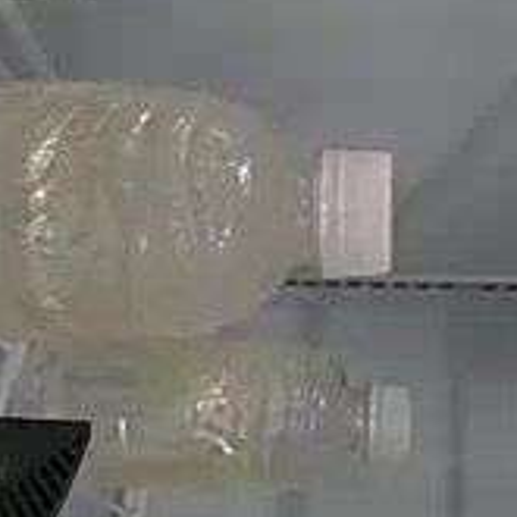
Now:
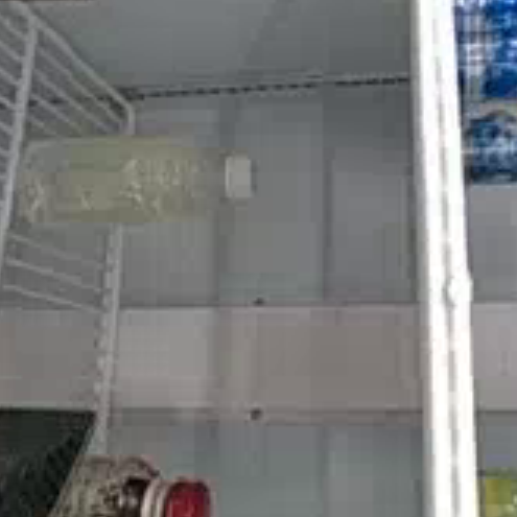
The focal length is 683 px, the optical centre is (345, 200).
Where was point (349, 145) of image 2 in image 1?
[488, 375]
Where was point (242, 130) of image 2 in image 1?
[334, 339]
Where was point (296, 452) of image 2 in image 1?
out of view
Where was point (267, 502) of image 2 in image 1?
out of view
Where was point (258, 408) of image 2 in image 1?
out of view
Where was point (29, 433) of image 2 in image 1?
on the gripper
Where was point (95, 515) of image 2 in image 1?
out of view
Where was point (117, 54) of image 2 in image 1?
hidden
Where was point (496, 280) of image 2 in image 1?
out of view
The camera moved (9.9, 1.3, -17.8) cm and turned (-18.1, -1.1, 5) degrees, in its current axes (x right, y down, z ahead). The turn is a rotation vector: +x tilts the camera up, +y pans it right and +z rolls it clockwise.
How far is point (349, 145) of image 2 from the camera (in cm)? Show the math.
Same point in image 1: (488, 375)
Lens distortion: small
With the camera's turn undone = (488, 375) rotated by (18.1, 1.1, -5) degrees = (503, 143)
Parallax in x = 503 - 349 = 154 px
Pixels from centre = 503 - 345 = 158 px
Depth = (focal length * move right - pixels from centre * move ahead) / parallax = (683 * 9.9 - 158 * (-17.8)) / 154 = (6761.7 - (-2812.4)) / 154 = 9574.1 / 154 = 62.2 cm
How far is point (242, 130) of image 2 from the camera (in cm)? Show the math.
Same point in image 1: (334, 339)
Lens distortion: small
With the camera's turn undone = (334, 339) rotated by (18.1, 1.1, -5) degrees = (350, 121)
Parallax in x = 350 - 242 = 108 px
Pixels from centre = 350 - 345 = 5 px
Depth = (focal length * move right - pixels from centre * move ahead) / parallax = (683 * 9.9 - 5 * (-17.8)) / 108 = (6761.7 - (-89)) / 108 = 6850.7 / 108 = 63.4 cm
